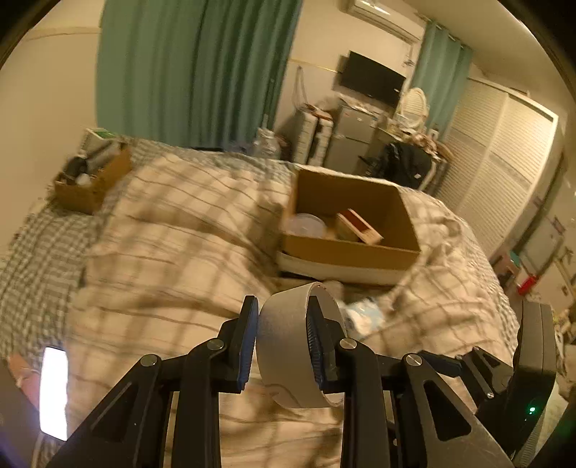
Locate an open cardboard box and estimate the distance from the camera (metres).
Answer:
(359, 248), 0.291 metres

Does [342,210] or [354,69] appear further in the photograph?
[354,69]

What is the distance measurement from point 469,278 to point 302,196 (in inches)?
15.50

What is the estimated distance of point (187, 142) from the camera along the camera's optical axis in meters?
2.054

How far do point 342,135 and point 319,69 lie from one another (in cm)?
78.6

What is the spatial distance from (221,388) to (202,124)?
8.232ft

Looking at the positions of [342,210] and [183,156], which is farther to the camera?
[183,156]

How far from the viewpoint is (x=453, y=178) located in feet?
6.719

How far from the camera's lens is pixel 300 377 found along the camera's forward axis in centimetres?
9.0

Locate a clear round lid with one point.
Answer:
[306,224]

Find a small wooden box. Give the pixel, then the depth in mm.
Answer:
(358, 226), 319 mm

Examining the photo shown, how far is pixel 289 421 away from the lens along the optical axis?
14.5 cm

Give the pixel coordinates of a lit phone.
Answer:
(53, 392)

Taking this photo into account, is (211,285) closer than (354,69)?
Yes

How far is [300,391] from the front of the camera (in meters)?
0.092

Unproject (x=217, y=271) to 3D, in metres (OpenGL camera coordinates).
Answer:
(-0.079, -0.032, -0.272)

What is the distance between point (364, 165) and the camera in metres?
1.652

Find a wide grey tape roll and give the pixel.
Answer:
(288, 346)

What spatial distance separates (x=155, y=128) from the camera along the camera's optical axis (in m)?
1.223

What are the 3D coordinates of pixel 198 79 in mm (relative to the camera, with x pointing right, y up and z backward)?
(-804, 1662, -1630)

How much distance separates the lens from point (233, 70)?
1.652 metres

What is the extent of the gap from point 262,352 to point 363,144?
2.276 m
